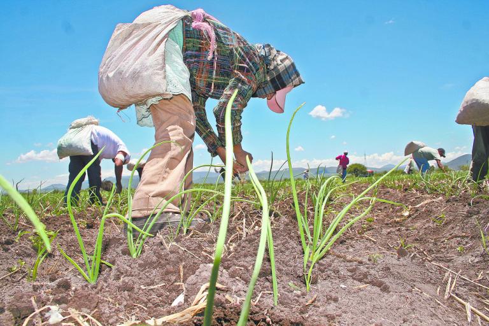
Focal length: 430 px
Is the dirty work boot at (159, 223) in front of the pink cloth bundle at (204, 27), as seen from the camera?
yes
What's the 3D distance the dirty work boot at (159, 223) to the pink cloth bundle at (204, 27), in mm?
Straight line: 964 mm.
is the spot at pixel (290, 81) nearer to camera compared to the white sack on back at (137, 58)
no
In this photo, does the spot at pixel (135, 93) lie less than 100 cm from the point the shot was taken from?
no
